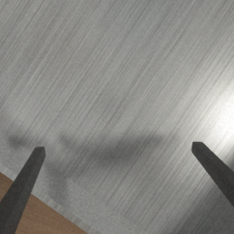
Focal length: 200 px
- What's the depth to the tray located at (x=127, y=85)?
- Maybe 13.2 cm.
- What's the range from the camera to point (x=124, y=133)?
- Its depth is about 13.4 cm.
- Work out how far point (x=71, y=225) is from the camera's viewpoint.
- Point (x=71, y=225) sits about 14.0 cm away.
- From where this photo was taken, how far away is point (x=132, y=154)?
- Roughly 13.6 cm from the viewpoint.
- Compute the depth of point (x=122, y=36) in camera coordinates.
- 13.0 cm.
